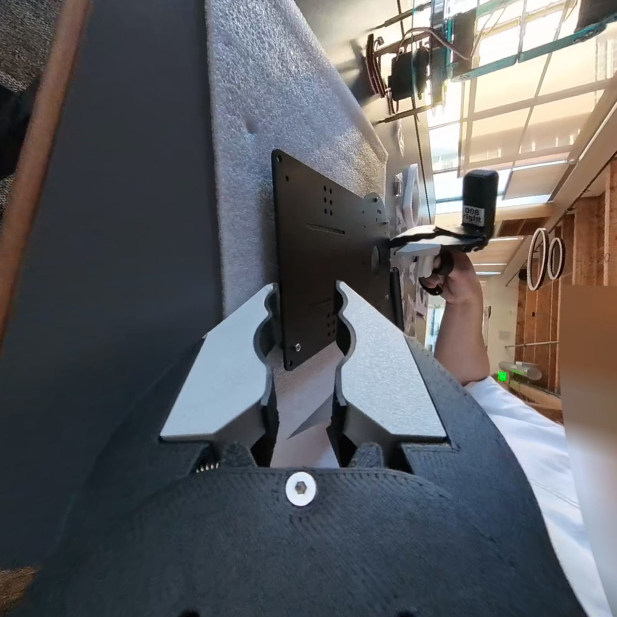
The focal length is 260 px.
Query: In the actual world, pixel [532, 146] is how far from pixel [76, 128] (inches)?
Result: 245.3 in.
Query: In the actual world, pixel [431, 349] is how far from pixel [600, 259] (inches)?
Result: 143.8 in.
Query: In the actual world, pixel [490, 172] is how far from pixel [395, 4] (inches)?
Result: 11.0 in.
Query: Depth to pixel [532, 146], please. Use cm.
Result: 429.2 cm.
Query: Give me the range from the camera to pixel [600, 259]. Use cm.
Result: 473.2 cm.
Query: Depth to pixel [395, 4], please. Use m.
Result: 0.373 m.
